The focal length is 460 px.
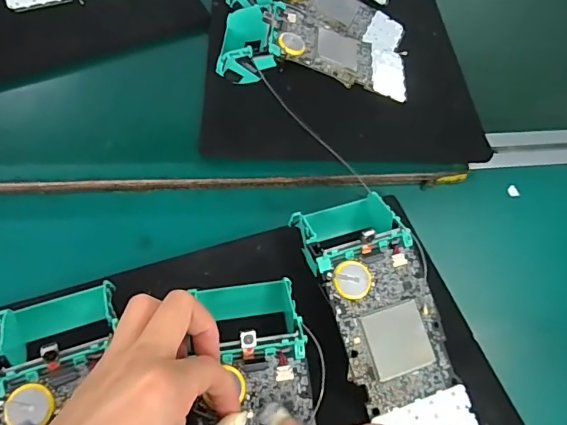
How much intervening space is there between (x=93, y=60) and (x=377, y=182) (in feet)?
0.98

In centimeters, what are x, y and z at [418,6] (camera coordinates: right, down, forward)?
(14.9, -22.8, 50.5)

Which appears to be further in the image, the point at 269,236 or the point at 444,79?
the point at 444,79

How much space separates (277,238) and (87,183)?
15.9cm

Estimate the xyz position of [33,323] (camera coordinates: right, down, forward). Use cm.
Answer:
(-16.4, 7.2, 30.3)

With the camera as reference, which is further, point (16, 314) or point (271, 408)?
point (16, 314)

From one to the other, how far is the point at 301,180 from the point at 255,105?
8.1cm

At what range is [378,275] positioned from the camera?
0.31 metres

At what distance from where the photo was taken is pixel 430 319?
0.31m

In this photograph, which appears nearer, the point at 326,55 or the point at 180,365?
the point at 180,365

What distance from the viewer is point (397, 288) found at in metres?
0.31

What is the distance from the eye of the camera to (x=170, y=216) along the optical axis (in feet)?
1.21

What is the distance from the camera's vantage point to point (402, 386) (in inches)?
11.75

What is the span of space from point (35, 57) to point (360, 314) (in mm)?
382

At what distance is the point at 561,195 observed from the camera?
41.5 centimetres

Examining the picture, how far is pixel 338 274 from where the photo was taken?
0.992 feet

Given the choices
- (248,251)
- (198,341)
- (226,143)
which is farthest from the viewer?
(226,143)

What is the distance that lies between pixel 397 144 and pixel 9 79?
36.1 cm

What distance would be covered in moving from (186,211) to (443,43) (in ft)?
1.04

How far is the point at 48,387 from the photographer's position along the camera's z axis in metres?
0.26

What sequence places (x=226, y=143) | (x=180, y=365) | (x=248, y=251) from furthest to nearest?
(x=226, y=143) → (x=248, y=251) → (x=180, y=365)

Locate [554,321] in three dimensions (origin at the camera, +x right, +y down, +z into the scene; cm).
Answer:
(21.6, 8.6, 38.4)

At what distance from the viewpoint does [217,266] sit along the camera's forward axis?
1.133 feet
